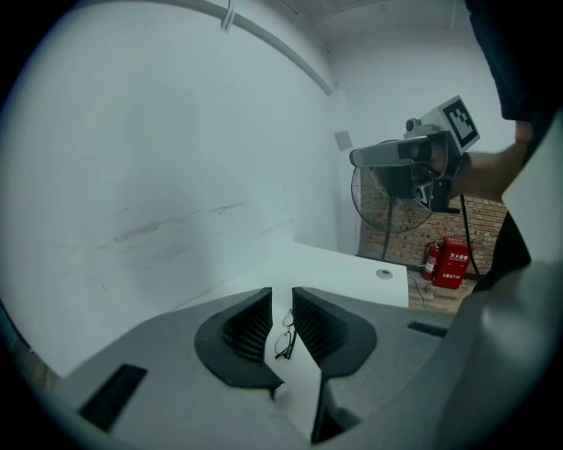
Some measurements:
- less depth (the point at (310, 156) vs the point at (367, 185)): point at (310, 156)
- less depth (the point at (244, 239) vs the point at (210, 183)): point at (210, 183)
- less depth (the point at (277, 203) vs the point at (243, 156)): point at (243, 156)
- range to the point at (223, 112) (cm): 39.7
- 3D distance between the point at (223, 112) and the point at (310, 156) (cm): 65.0
